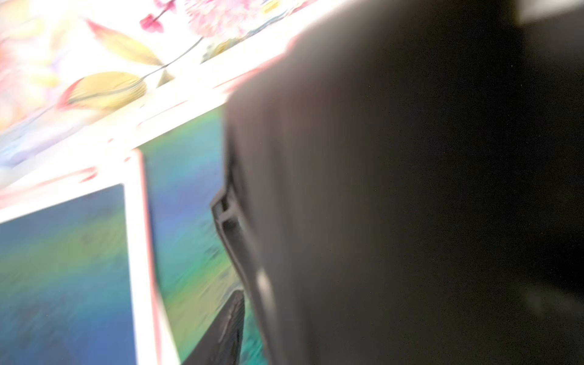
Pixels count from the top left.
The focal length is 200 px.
Say the move that gets the fingers lined up with the tablet at (80,309). A rough figure will do.
Answer:
left 0.14 m and down 0.05 m
